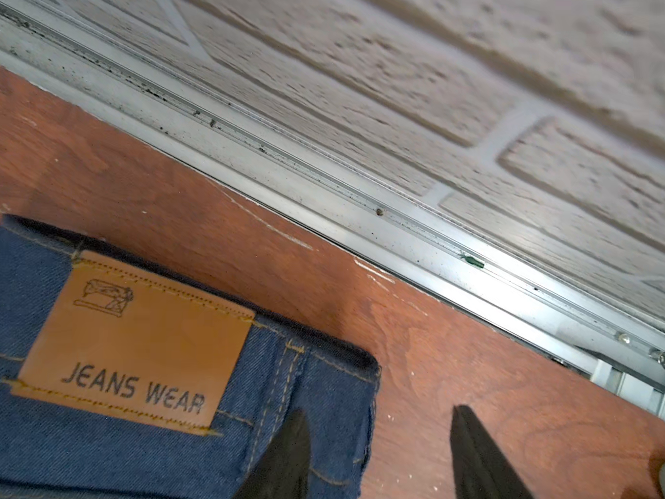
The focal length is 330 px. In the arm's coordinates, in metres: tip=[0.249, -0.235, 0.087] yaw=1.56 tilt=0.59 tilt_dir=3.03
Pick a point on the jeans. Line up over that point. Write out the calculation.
Jeans: pixel (37, 468)
Where the gripper would land: (368, 365)
Offset right in the picture ≈ -0.126 m
Offset up in the picture ≈ -0.026 m
Picture right, in the arm's axes = (cos(yaw), sin(yaw)) = (cos(1.56), sin(1.56)) = (0.011, 1.000)
Picture up, in the arm's axes = (-sin(yaw), cos(yaw)) = (-1.000, 0.011)
Move = offset right × picture right + offset up × picture up = -0.126 × (0.011, 1.000) + (-0.026) × (-1.000, 0.011) = (0.025, -0.126) m
New position = tip + move = (0.249, -0.235) + (0.025, -0.126) = (0.274, -0.361) m
Length of the move = √(0.025² + (-0.126)²) = 0.128 m
Already lined up (within 0.02 m)? 0.128 ≥ 0.02, so no
